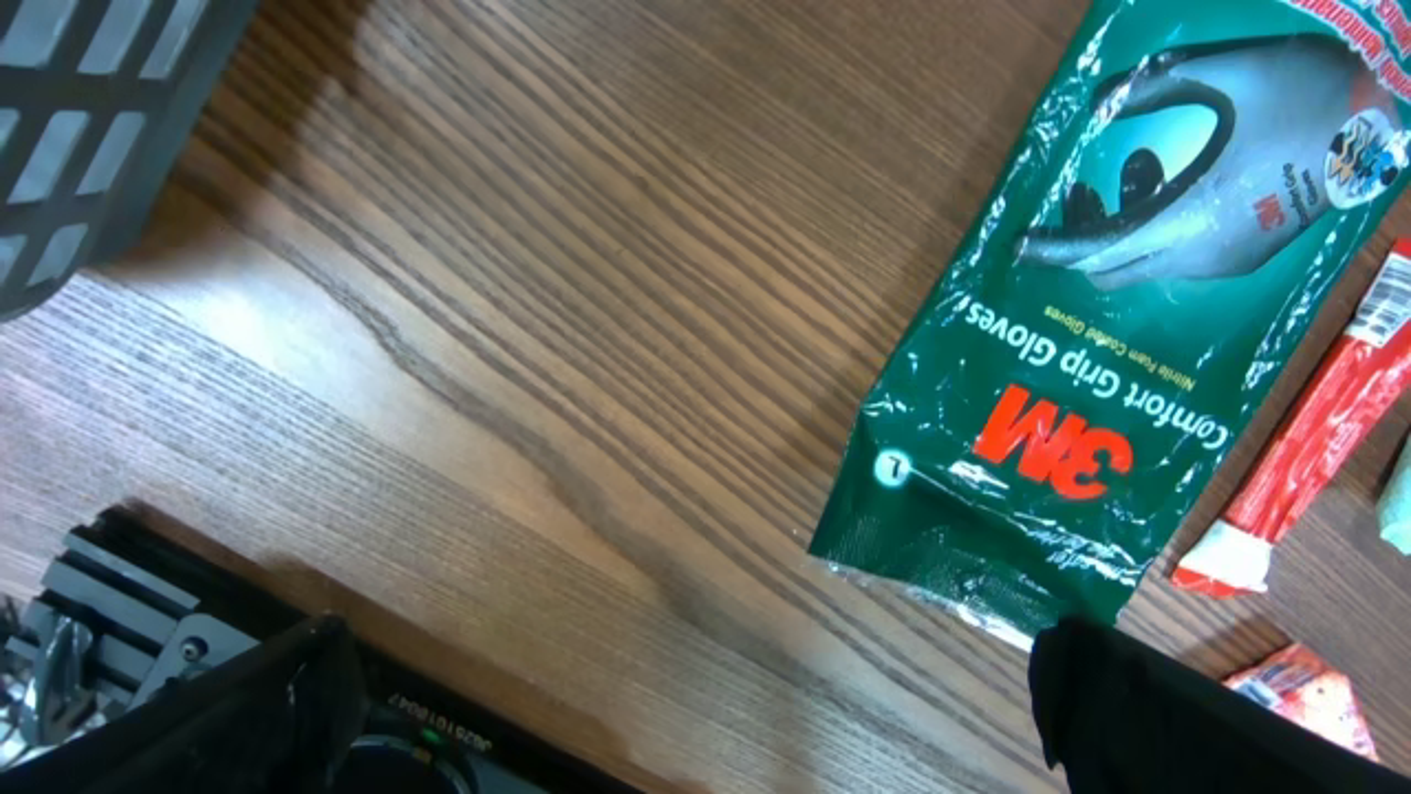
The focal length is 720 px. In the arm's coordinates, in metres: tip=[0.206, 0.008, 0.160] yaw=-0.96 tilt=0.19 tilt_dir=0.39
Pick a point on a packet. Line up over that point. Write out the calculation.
Packet: pixel (1359, 382)
Going straight down, the gripper lands at: (684, 363)
Gap right in the image ≈ 0.257 m
Gap up in the image ≈ -0.004 m
Image right, in the arm's axes = (cos(yaw), sin(yaw)) = (cos(-0.96), sin(-0.96)) = (0.574, -0.819)
Image up, in the arm's axes = (-sin(yaw), cos(yaw)) = (0.819, 0.574)
Move = gap right * image right + gap up * image up = 0.257 * (0.574, -0.819) + (-0.004) * (0.819, 0.574) = (0.144, -0.213) m
Target = tip + move = (0.206, 0.008) + (0.144, -0.213) = (0.350, -0.205) m
Length of the move = sqrt(0.144^2 + (-0.213)^2) = 0.257 m
Lined up before moving (within 0.02 m)? 0.257 >= 0.02, so no
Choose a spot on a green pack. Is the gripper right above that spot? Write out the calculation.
Green pack: pixel (1202, 179)
Going straight down, the gripper lands at: (684, 363)
Gap right in the image ≈ 0.172 m
Gap up in the image ≈ 0.068 m
Image right, in the arm's axes = (cos(yaw), sin(yaw)) = (cos(-0.96), sin(-0.96)) = (0.574, -0.819)
Image up, in the arm's axes = (-sin(yaw), cos(yaw)) = (0.819, 0.574)
Move = gap right * image right + gap up * image up = 0.172 * (0.574, -0.819) + 0.068 * (0.819, 0.574) = (0.154, -0.102) m
Target = tip + move = (0.206, 0.008) + (0.154, -0.102) = (0.360, -0.094) m
Length of the move = sqrt(0.154^2 + (-0.102)^2) = 0.185 m
Lined up (within 0.02 m)? 0.185 >= 0.02, so no
